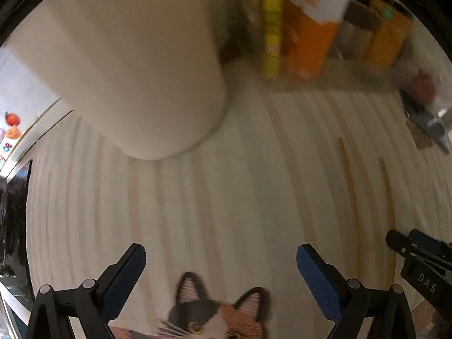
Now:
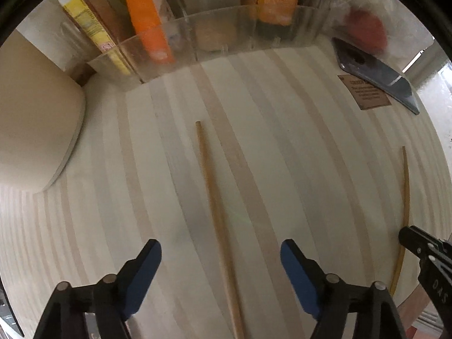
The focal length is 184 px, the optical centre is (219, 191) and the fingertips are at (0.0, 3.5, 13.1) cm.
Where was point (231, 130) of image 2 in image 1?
[358, 151]
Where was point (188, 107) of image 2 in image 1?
[330, 125]
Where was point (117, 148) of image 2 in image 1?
[275, 140]
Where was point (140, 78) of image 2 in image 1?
[287, 87]
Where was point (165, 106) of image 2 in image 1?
[311, 118]
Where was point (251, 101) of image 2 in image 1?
[365, 133]
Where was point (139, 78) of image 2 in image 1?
[287, 86]
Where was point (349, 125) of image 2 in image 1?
[412, 158]
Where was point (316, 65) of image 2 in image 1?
[394, 112]
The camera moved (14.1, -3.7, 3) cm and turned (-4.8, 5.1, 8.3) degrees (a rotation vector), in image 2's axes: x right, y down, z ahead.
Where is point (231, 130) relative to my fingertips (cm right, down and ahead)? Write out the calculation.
Match in image 1: (358, 151)
Lens distortion: too large to triangulate
Estimated depth ≈ 16.3 cm
Right of the camera ≈ 1.0 cm
Down from the camera ≈ -5.6 cm
Offset = (right, down, depth) - fingertips = (1.0, -5.6, 16.3) - (0.0, 3.5, 13.1) = (1.0, -9.1, 3.2) cm
If I closed now, would that point be between the fingertips? no
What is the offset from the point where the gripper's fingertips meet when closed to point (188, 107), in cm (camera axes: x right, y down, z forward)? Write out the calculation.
Match in image 1: (330, 125)
Lens distortion: too large to triangulate
Estimated depth ≈ 16.9 cm
Right of the camera ≈ -3.1 cm
Down from the camera ≈ -8.4 cm
Offset = (right, down, depth) - fingertips = (-3.1, -8.4, 16.9) - (0.0, 3.5, 13.1) = (-3.1, -11.9, 3.8) cm
If I closed now, would that point be between the fingertips? no
